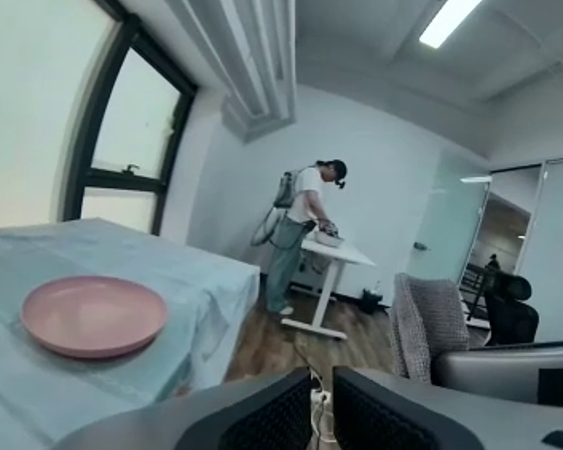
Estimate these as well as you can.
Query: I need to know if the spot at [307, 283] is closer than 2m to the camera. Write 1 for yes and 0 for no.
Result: 0
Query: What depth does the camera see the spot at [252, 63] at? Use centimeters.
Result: 183.0cm.
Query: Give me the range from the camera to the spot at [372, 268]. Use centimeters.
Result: 282.5cm.
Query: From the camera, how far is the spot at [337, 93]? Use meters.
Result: 2.801m.
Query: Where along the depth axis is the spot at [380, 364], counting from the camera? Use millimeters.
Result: 1712mm.
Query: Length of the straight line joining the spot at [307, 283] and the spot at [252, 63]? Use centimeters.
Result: 241.4cm.
